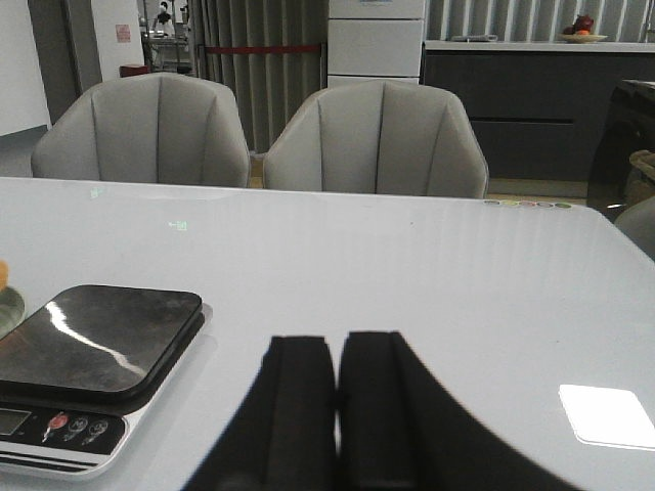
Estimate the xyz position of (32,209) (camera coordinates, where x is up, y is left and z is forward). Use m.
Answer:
(0.038, 0.460, 0.801)

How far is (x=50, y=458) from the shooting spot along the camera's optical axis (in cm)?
30.9

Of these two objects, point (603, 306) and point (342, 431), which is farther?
point (603, 306)

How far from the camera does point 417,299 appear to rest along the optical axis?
0.540m

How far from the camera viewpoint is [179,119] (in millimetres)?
1194

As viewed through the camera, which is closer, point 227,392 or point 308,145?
point 227,392

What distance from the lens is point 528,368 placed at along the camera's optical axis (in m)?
0.433

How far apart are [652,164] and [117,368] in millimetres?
1577

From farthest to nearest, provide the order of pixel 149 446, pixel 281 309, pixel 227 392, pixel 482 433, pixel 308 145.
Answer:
pixel 308 145, pixel 281 309, pixel 227 392, pixel 149 446, pixel 482 433

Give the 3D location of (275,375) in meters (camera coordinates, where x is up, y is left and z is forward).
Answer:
(-0.029, 0.010, 0.102)

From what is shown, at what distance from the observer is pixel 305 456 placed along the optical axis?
81 mm

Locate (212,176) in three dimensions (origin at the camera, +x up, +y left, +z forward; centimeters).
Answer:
(13.1, 25.6, 115.3)

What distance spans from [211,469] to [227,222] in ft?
2.259

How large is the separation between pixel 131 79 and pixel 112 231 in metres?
0.645

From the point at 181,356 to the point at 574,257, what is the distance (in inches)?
19.51

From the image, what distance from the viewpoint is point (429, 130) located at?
3.613 feet

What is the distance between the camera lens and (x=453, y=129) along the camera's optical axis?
1.056 meters

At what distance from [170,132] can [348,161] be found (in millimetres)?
432

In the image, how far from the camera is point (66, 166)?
1.146 meters

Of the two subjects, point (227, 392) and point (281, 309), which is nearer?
point (227, 392)

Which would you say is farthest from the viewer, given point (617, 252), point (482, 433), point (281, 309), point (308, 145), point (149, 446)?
point (308, 145)

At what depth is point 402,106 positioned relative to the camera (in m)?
1.138

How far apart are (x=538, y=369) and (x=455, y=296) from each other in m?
0.132
